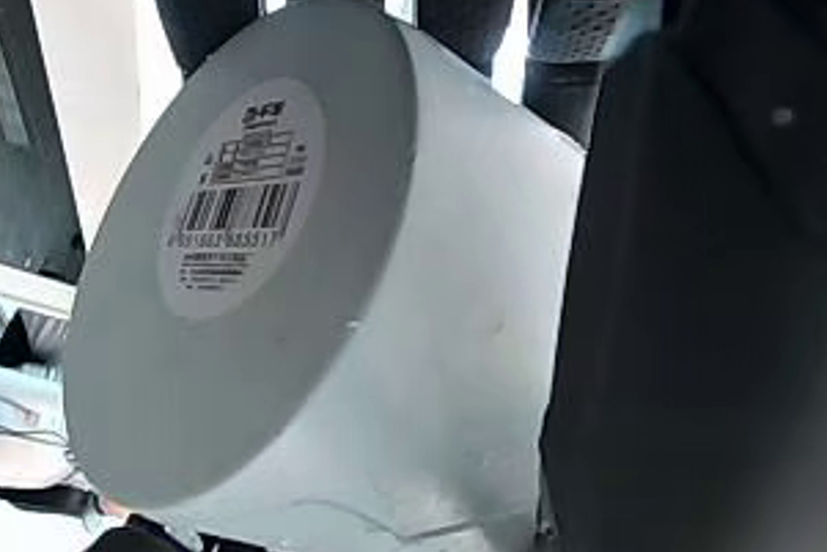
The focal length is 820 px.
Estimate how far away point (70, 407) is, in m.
0.109
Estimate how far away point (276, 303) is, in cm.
8.8
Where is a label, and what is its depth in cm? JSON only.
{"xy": [254, 174], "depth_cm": 10.2}
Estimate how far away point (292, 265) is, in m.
0.089
